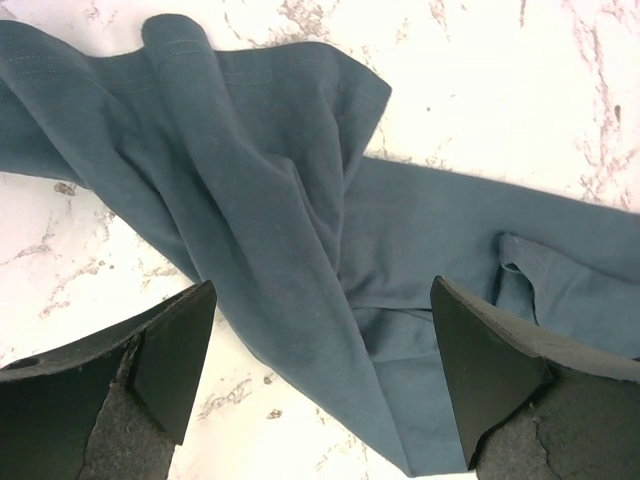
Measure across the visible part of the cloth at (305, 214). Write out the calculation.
True size ≈ 18.2 cm
Opposite edges: (239, 335), (380, 79)
Size in the image = √((380 - 239)² + (335 - 79)²) = 292 px
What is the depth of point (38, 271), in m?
0.215
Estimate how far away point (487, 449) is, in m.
0.098
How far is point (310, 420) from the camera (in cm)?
27.3
